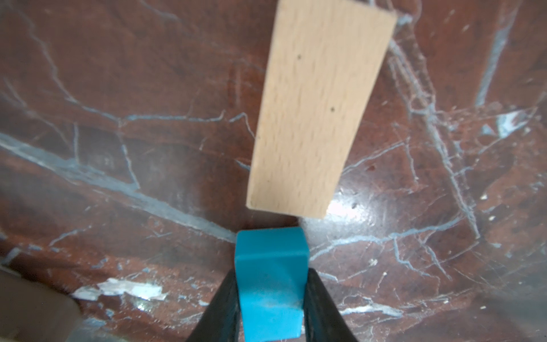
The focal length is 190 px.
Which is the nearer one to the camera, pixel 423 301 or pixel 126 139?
pixel 126 139

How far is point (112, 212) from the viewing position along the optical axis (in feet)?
0.263

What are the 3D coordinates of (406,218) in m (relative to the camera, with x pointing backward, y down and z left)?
(-0.092, 0.022, -0.064)

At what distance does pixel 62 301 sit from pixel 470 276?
0.221 m

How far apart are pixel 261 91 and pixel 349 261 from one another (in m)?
0.090

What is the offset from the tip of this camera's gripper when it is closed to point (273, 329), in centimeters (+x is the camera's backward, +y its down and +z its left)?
(0.3, 2.1, 0.0)

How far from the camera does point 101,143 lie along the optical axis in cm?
6.9

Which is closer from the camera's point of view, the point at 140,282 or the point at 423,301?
the point at 140,282

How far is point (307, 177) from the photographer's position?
0.062 meters

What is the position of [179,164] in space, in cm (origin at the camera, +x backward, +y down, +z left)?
(-7.4, -0.2, 3.6)

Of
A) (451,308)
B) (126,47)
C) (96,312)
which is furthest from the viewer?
(451,308)

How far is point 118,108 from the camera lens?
0.064 meters

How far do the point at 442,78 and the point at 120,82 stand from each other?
0.355 feet

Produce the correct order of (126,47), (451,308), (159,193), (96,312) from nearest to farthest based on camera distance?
(126,47) → (159,193) → (96,312) → (451,308)

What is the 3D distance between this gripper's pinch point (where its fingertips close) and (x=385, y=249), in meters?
0.060

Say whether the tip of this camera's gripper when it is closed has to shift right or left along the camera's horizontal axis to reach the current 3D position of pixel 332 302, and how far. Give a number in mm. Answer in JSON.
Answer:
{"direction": "right", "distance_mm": 22}

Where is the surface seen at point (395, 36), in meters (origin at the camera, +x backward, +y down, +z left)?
(-0.061, -0.040, -0.039)

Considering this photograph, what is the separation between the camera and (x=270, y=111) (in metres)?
0.053

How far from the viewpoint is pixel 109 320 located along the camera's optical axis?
0.356ft

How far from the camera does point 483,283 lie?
0.117 m

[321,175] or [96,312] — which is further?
[96,312]

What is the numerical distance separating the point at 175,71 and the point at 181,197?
45mm

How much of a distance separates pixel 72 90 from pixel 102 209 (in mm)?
43

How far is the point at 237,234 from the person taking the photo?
0.084 meters

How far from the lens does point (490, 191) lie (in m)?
0.088

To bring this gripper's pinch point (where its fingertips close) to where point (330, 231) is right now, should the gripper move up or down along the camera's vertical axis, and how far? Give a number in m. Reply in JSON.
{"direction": "up", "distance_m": 0.023}
